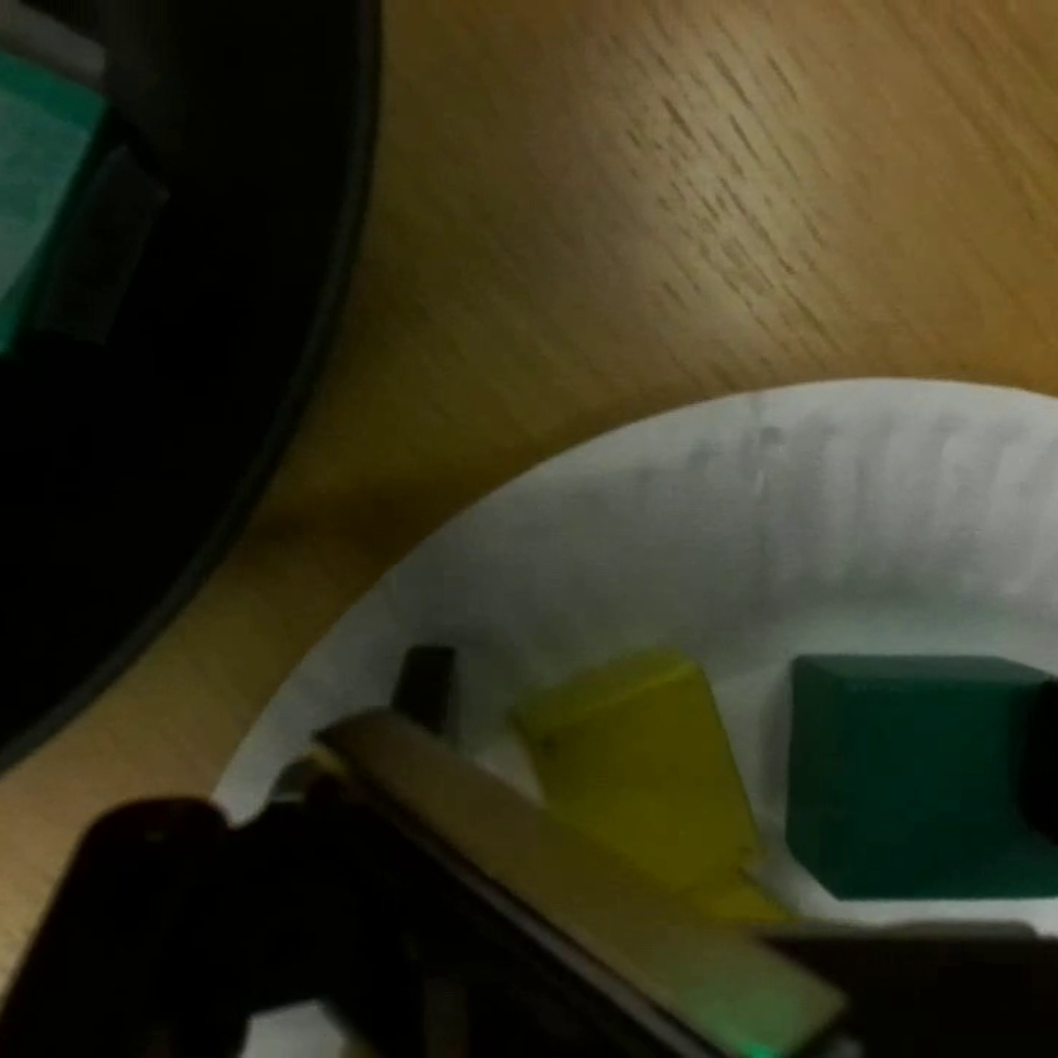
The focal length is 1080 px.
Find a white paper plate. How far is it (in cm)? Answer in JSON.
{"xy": [880, 516], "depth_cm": 16.9}
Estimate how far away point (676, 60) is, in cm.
17.2
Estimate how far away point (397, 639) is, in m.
0.162
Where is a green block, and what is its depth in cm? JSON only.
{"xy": [907, 828], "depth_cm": 15.5}
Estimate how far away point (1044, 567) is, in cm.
17.4
